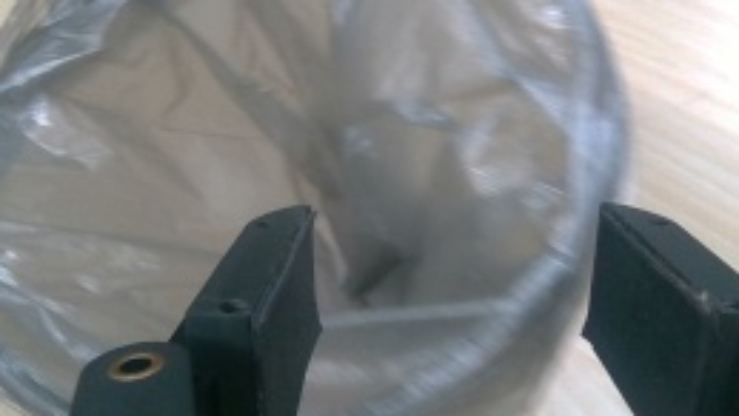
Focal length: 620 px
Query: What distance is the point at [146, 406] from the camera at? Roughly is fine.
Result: 62 millimetres.
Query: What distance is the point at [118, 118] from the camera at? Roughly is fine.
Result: 183 millimetres.
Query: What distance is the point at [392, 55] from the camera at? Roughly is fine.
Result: 175 millimetres.
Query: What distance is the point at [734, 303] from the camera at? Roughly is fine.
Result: 71 millimetres.
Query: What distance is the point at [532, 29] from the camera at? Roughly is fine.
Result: 149 millimetres.
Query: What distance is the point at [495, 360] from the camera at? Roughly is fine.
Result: 114 millimetres.
